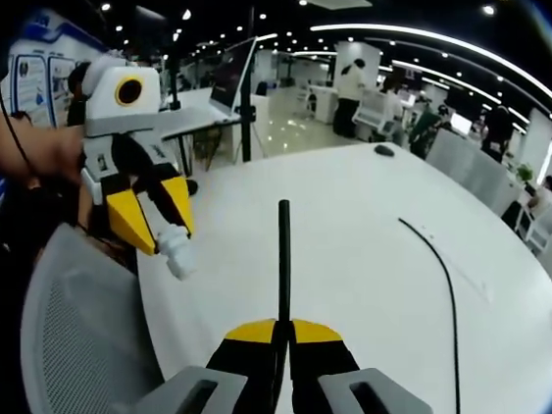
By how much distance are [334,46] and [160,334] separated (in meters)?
6.473

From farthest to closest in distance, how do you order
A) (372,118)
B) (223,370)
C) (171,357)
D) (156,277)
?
(372,118)
(156,277)
(171,357)
(223,370)

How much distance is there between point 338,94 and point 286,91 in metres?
2.208

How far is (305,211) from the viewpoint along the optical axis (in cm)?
45.7

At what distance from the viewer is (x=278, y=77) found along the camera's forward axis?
4.949 meters

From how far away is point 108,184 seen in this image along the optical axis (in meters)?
0.108

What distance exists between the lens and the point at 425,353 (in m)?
0.196

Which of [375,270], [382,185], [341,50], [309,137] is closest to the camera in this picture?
[375,270]

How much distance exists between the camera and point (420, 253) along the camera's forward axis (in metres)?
0.366

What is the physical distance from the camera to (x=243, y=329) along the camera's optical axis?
83mm

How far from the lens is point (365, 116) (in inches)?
100.66

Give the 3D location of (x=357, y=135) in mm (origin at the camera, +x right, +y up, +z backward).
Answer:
(1367, 1217, -3185)

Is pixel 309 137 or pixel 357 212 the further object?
pixel 309 137

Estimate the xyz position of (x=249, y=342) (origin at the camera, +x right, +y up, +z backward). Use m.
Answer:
(-0.011, -0.056, -0.072)

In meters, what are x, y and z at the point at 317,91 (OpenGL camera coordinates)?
(0.844, 2.398, -3.777)

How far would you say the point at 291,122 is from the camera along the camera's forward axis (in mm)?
3945

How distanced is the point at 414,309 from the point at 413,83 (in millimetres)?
3718

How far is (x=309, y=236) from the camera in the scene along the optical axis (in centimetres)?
39.5

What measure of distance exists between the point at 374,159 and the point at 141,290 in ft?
2.775

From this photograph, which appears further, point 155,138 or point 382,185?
point 382,185

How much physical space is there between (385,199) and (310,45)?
610.0 centimetres

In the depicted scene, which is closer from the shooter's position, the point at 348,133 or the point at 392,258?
the point at 392,258

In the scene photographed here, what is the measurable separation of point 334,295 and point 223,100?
61.7 cm
